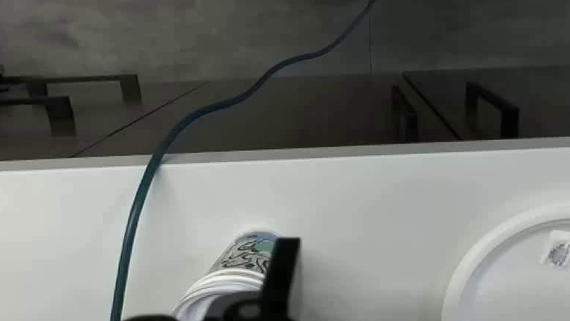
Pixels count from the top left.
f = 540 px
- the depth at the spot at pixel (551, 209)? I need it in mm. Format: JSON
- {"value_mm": 465}
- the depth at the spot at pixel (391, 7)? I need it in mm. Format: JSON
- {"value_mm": 1299}
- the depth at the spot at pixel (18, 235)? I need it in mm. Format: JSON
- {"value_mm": 542}
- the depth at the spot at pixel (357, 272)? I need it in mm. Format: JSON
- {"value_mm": 515}
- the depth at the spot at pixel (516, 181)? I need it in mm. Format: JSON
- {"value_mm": 478}
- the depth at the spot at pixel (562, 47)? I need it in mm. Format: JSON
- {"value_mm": 1281}
